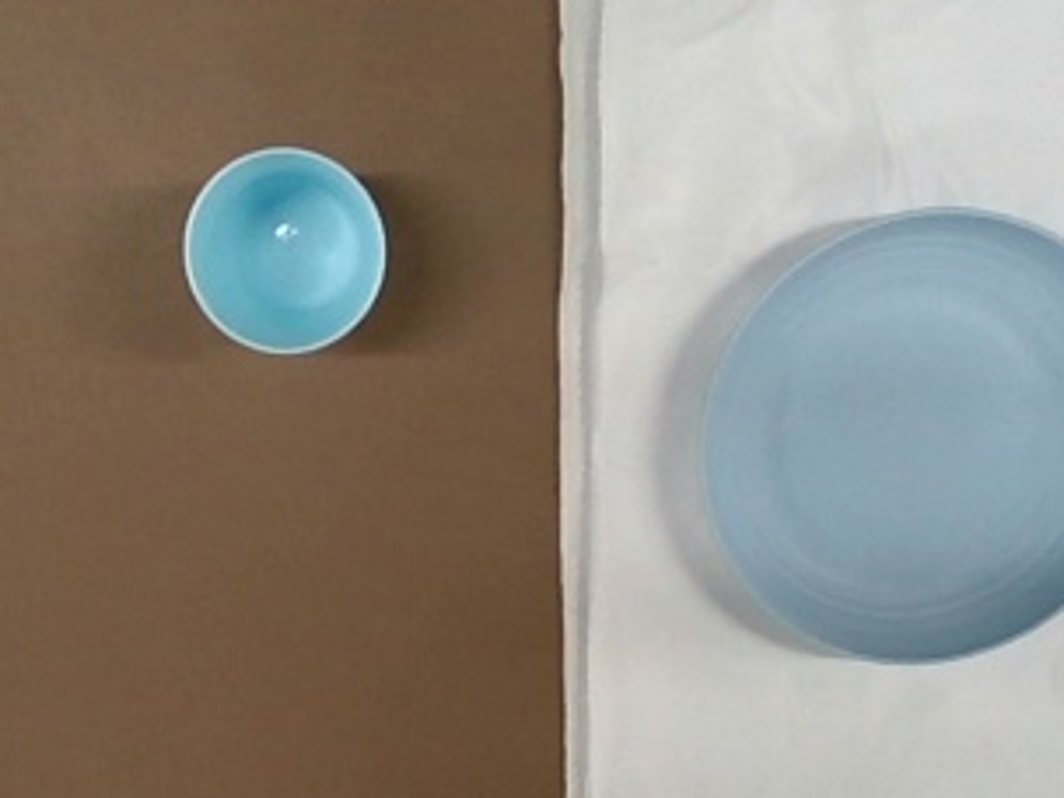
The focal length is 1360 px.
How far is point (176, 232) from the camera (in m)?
0.592
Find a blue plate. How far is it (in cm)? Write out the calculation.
Position in the image: (936, 397)
Edge pixels: (931, 211), (931, 659)
Apparent span = 659 - 211 = 448 px
Actual span ≈ 19.6 cm
Depth = focal length · actual span / apparent span = 1360 · 19.6 / 448 = 59.5 cm
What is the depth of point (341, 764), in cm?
64.0
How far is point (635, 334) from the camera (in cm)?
59.4
